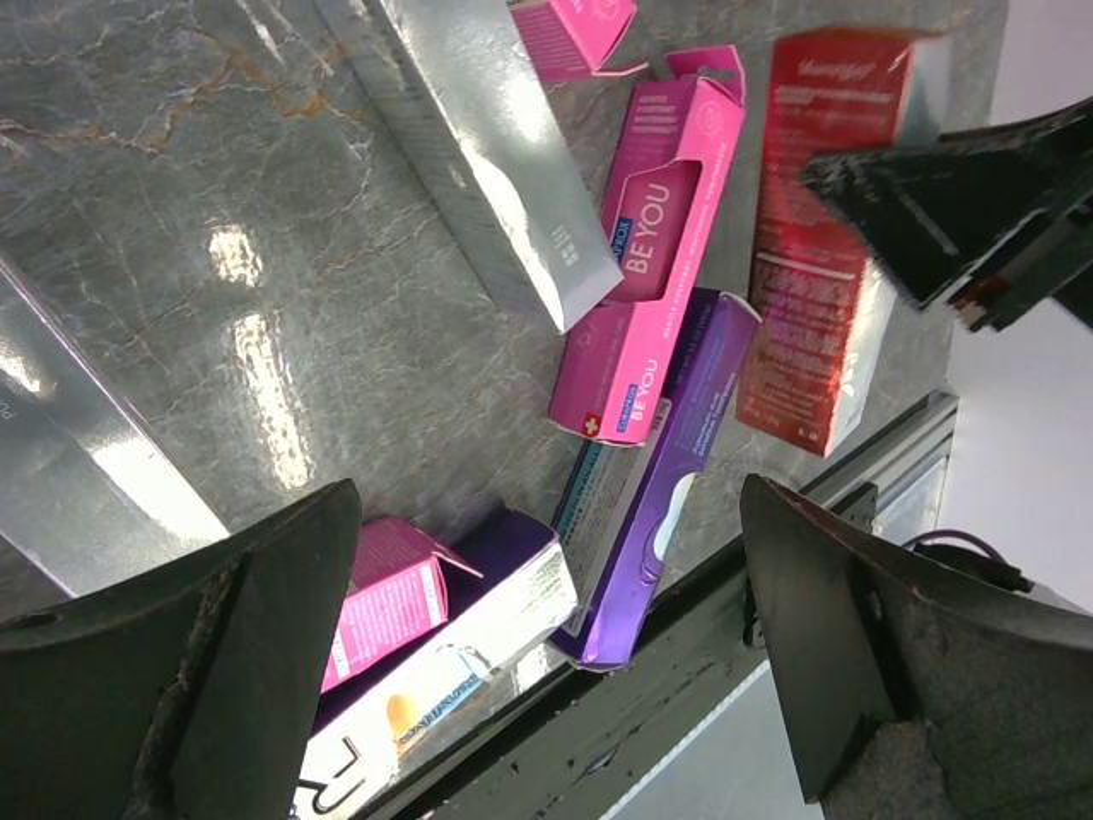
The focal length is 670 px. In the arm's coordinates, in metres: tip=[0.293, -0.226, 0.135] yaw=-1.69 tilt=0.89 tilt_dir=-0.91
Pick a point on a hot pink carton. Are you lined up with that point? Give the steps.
Hot pink carton: at (397, 602)
Spot straight below the gripper: (319, 386)
Gap right in the image ~ 0.005 m
Gap up in the image ~ -0.075 m
Image right, in the arm's axes = (cos(yaw), sin(yaw)) = (cos(-1.69), sin(-1.69)) = (-0.119, -0.993)
Image up, in the arm's axes = (-sin(yaw), cos(yaw)) = (0.993, -0.119)
Move = gap right * image right + gap up * image up = 0.005 * (-0.119, -0.993) + (-0.075) * (0.993, -0.119) = (-0.075, 0.004) m
New position = tip + move = (0.293, -0.226) + (-0.075, 0.004) = (0.218, -0.222) m
Distance to move = sqrt((-0.075)**2 + 0.004**2) = 0.075 m
Lined up (within 0.02 m)? 0.075 >= 0.02, so no
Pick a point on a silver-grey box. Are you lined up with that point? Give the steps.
Silver-grey box: at (446, 69)
Spot straight below the gripper: (319, 386)
Gap right in the image ~ 0.028 m
Gap up in the image ~ 0.100 m
Image right, in the arm's axes = (cos(yaw), sin(yaw)) = (cos(-1.69), sin(-1.69)) = (-0.119, -0.993)
Image up, in the arm's axes = (-sin(yaw), cos(yaw)) = (0.993, -0.119)
Move = gap right * image right + gap up * image up = 0.028 * (-0.119, -0.993) + 0.100 * (0.993, -0.119) = (0.096, -0.040) m
New position = tip + move = (0.293, -0.226) + (0.096, -0.040) = (0.389, -0.266) m
Distance to move = sqrt(0.096**2 + (-0.040)**2) = 0.104 m
Lined up (within 0.02 m)? 0.104 >= 0.02, so no
